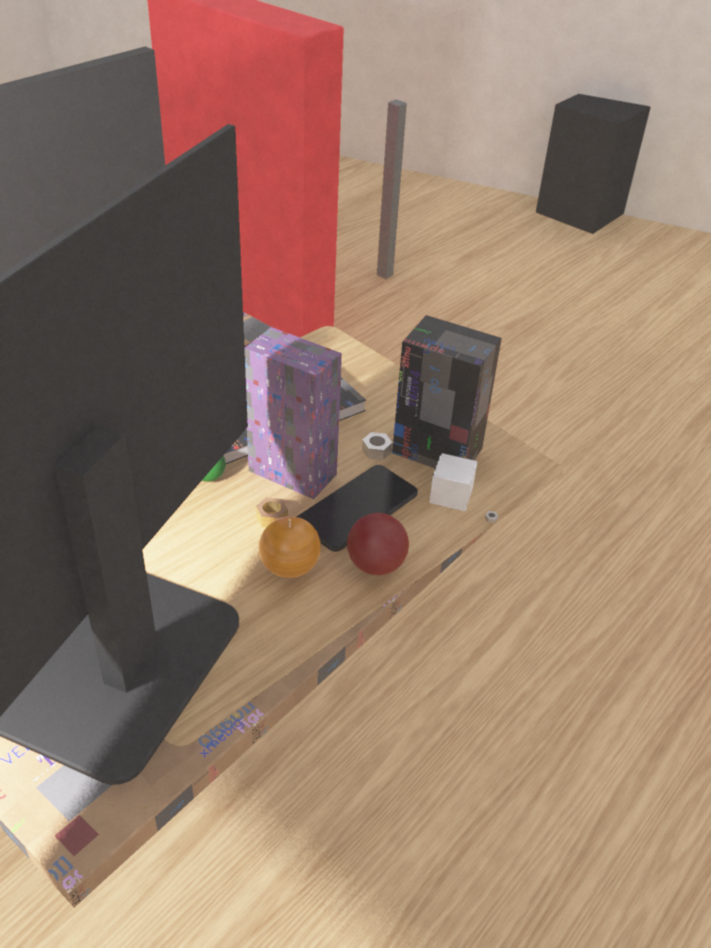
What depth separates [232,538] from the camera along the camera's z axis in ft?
3.378

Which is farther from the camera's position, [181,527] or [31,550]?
[181,527]

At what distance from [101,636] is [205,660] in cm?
11.7

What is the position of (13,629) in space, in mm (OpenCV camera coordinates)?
(-261, 118, 703)

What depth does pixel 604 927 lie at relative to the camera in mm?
1627

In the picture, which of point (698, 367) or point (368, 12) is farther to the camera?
point (368, 12)

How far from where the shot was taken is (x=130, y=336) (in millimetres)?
735

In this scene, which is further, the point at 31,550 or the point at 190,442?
the point at 190,442

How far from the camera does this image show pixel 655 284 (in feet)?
11.072

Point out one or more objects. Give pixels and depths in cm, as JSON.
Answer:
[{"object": "nut", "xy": [377, 445], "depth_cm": 116.2}, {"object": "cube", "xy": [453, 481], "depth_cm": 105.5}]

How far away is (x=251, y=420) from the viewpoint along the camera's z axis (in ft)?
3.475

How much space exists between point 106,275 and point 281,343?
34.5 centimetres

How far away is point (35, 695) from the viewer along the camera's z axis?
2.795 ft

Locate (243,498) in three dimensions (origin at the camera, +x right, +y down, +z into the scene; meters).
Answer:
(-0.131, 0.029, 1.079)

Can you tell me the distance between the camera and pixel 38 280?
61.0 cm

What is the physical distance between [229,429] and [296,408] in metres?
0.085

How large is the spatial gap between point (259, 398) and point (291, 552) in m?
0.189

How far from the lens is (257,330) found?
1.353m
